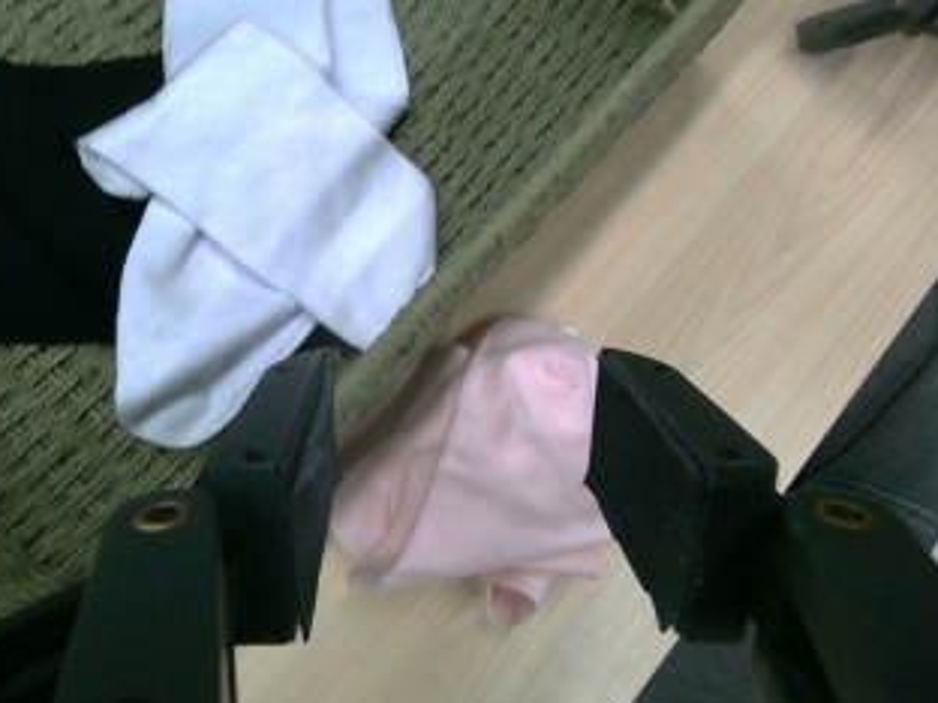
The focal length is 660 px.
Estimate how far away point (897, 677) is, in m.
0.048
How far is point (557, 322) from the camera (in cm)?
29.4
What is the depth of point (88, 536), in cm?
25.1
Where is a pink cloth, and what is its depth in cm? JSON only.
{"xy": [467, 503], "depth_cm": 27.3}
